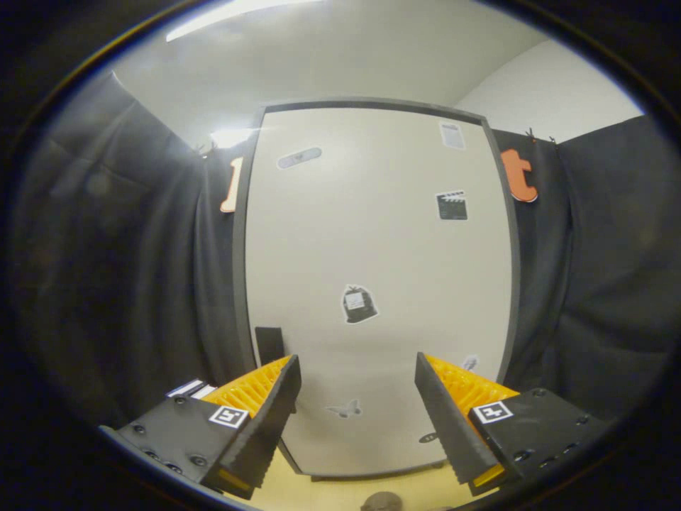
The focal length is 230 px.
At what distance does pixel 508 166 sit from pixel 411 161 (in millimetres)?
755

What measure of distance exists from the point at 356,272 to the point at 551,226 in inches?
34.51

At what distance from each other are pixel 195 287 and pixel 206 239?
20.9cm

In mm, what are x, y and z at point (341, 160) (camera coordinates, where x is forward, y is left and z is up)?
(240, 1, 122)

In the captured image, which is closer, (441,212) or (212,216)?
(441,212)

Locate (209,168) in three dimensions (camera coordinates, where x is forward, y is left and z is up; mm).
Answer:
(881, 611, 461)

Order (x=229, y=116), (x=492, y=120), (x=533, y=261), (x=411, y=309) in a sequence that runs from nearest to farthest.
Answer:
(x=411, y=309), (x=533, y=261), (x=492, y=120), (x=229, y=116)

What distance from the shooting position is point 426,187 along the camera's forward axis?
0.771ft

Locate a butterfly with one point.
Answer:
(344,411)

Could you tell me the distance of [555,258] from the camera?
592 millimetres

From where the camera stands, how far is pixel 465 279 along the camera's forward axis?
225 millimetres

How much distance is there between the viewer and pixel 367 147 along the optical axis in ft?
0.790

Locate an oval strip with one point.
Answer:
[299,157]

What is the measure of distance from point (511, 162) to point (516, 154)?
0.206ft

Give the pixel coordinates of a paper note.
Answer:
[452,135]

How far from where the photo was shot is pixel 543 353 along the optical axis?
24.12 inches

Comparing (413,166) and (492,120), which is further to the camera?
(492,120)

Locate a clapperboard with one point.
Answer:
(451,205)

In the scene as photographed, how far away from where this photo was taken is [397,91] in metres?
1.436

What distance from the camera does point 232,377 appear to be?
0.677 metres

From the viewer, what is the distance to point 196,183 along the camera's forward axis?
0.832m
